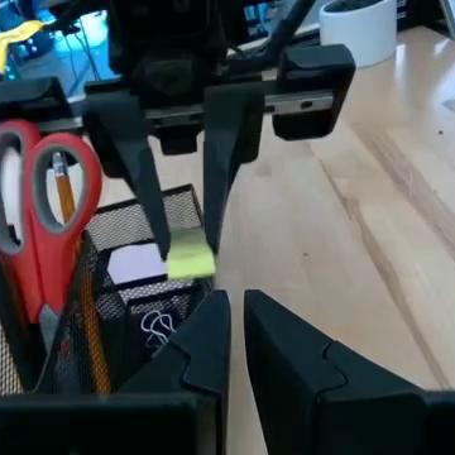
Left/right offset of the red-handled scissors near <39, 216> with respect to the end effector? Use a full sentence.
Lining my fingers up with the red-handled scissors near <39, 216> takes a sideways move of 8.3cm left.
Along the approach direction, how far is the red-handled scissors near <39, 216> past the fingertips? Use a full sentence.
Measured along the approach axis, the fingertips are short of the red-handled scissors near <39, 216> by 8.7cm.
